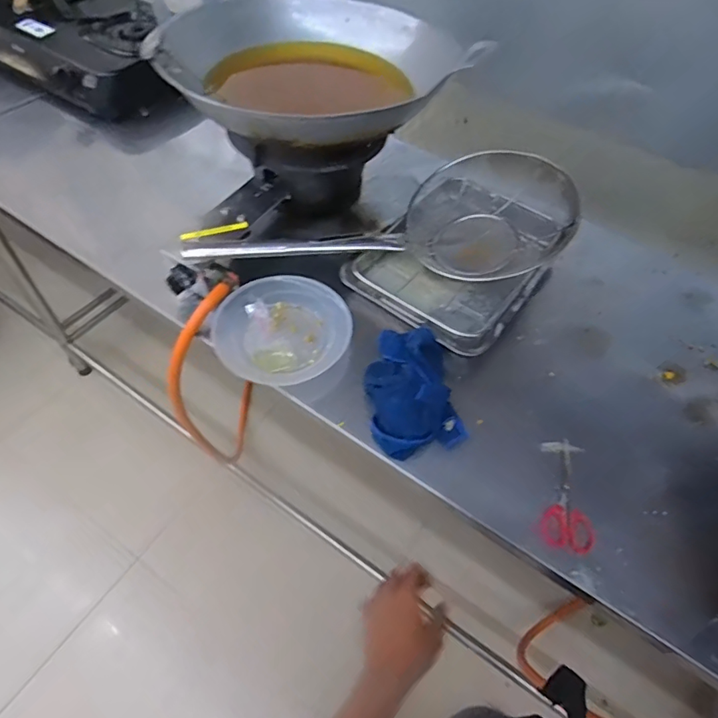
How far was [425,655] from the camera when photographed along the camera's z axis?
576 millimetres

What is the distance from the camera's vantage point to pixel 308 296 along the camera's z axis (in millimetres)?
848

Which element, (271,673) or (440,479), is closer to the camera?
(440,479)

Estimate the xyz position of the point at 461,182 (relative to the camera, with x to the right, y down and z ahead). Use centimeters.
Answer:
(21.1, -36.5, 100.2)

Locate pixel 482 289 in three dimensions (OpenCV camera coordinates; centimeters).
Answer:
(22.6, -12.9, 90.3)

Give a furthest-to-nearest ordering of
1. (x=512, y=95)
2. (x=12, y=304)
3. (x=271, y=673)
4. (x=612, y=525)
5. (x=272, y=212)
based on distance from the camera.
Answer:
(x=12, y=304)
(x=271, y=673)
(x=512, y=95)
(x=272, y=212)
(x=612, y=525)

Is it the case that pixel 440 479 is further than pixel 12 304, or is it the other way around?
pixel 12 304

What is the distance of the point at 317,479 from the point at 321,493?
0.04m

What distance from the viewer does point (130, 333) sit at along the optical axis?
1915 millimetres

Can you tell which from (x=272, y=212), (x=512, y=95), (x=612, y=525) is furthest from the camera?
(x=512, y=95)

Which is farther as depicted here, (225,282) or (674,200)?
(674,200)

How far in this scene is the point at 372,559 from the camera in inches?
58.58

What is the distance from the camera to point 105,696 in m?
1.50

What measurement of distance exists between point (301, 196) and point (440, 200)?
299 millimetres

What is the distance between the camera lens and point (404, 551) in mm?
1517

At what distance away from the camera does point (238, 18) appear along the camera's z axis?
886 mm

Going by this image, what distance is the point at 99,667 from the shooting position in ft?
4.96

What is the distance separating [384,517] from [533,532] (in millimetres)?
926

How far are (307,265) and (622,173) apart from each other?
2.916ft

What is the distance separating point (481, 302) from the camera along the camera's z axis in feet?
2.95

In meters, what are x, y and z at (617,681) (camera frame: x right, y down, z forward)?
(0.670, 0.828, 1.363)

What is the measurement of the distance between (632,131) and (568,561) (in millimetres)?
933

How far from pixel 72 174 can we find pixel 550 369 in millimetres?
1279
